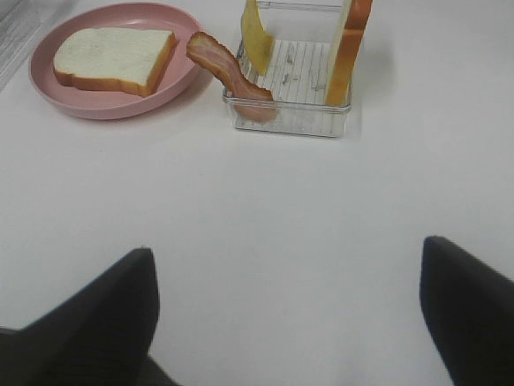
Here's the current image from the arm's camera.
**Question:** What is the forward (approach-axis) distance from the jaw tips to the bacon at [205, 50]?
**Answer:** about 14.0 in

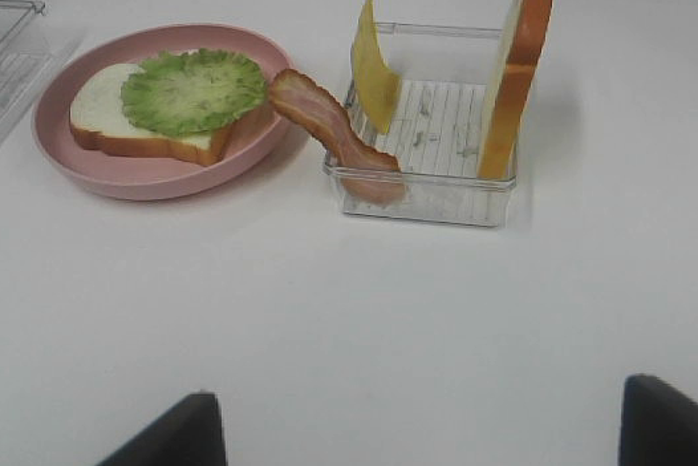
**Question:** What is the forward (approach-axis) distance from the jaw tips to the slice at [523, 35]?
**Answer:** about 13.6 in

